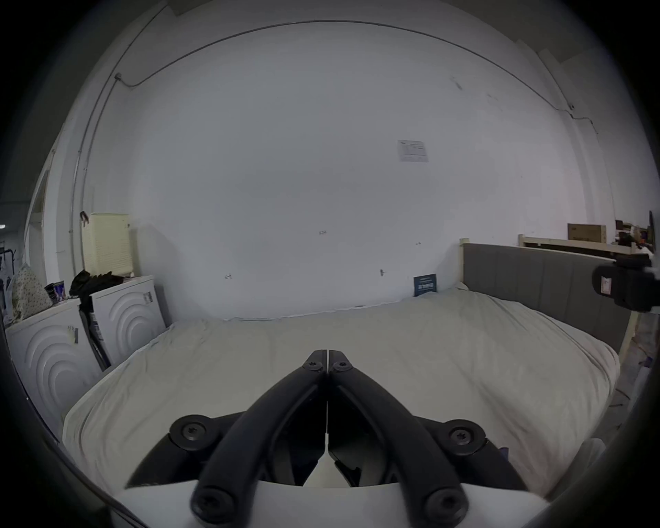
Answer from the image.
pixel (409, 242) depth value ... 1201 mm
pixel (303, 196) depth estimate ... 1126 mm
depth reading for pixel (426, 249) ... 1213 mm
viewer distance to pixel (452, 187) ... 1168 mm
pixel (179, 322) to pixel (452, 187) dist ... 2096 mm
pixel (179, 322) depth (from camera) ... 999 mm
